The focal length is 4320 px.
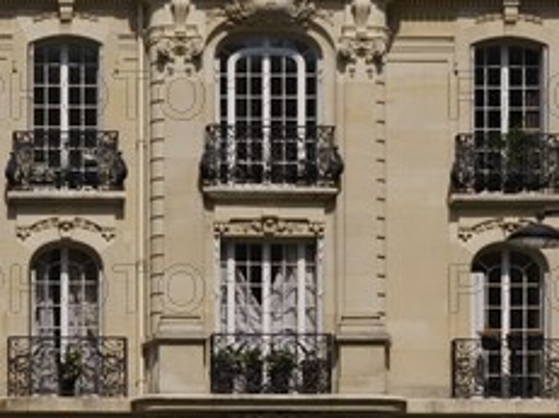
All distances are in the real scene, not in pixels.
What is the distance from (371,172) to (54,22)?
6037 mm

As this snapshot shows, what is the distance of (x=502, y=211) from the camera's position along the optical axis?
74.0 m

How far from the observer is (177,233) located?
73.4 m

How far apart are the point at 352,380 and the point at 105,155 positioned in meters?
5.75

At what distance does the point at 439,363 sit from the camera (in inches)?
2905

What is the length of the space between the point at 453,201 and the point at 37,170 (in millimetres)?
7145

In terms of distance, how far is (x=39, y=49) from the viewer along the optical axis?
244 ft

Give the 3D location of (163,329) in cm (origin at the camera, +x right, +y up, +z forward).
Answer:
(-197, -205, 7319)

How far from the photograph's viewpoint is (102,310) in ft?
243

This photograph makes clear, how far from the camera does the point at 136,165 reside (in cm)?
7415

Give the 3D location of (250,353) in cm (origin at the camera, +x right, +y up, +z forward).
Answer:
(-49, -246, 7316)

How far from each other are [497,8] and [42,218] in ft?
28.3

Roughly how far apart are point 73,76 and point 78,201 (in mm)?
2276

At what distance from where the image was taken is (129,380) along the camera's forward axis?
73.8 meters

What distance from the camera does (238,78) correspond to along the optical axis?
7398 cm

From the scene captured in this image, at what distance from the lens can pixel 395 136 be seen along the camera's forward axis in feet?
244

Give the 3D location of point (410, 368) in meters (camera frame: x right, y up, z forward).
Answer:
(2.23, -2.73, 73.84)

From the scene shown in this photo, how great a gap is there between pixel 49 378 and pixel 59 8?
6368 mm
